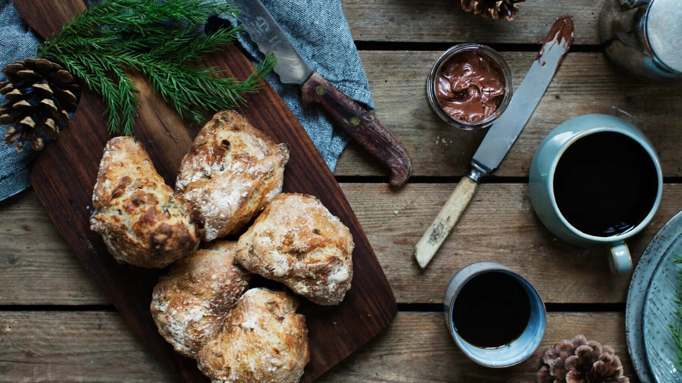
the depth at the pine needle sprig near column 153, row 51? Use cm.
56.3
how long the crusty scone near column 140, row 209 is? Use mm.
98
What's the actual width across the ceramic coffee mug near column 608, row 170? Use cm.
10.7
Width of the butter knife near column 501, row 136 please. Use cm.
2.3
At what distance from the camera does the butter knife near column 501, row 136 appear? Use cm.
60.6
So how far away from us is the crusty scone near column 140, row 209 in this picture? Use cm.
50.7
